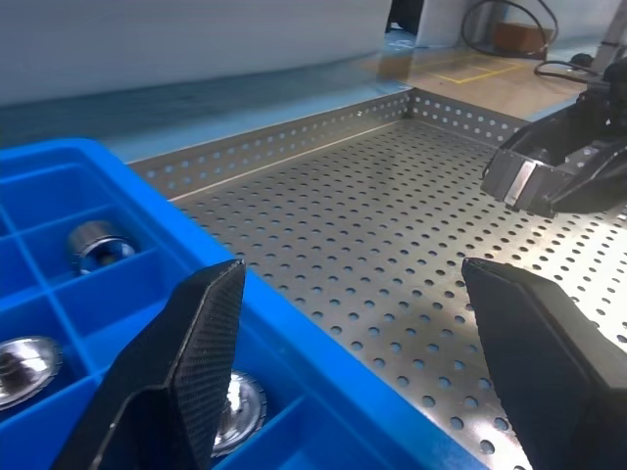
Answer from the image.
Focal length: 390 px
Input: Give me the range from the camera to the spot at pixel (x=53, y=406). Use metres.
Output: Roughly 0.130 metres.
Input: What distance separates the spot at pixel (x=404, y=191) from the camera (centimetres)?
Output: About 35.2 centimetres.
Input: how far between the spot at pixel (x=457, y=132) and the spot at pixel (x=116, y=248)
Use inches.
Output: The distance is about 16.5 inches.
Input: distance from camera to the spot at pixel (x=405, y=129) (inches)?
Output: 19.1 inches, roughly.
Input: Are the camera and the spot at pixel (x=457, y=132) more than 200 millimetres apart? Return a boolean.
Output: True
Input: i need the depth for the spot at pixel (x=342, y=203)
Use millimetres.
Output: The depth is 329 millimetres.
